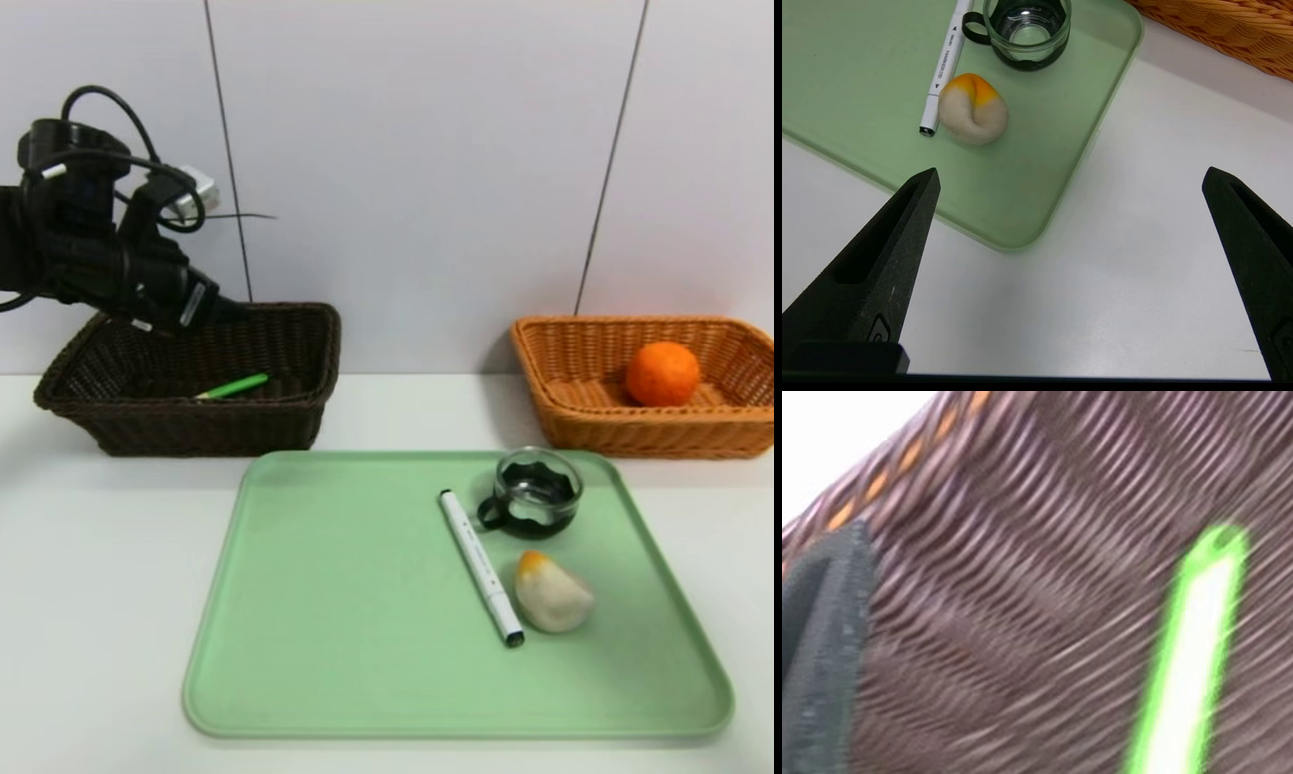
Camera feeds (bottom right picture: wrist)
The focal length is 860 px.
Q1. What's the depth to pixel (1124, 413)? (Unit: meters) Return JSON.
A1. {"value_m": 0.220}

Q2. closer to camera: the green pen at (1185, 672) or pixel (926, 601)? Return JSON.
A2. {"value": "pixel (926, 601)"}

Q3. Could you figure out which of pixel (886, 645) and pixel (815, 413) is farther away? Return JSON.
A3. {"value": "pixel (815, 413)"}

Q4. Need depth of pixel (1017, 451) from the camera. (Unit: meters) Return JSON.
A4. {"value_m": 0.204}

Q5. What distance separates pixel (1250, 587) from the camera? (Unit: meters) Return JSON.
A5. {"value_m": 0.261}

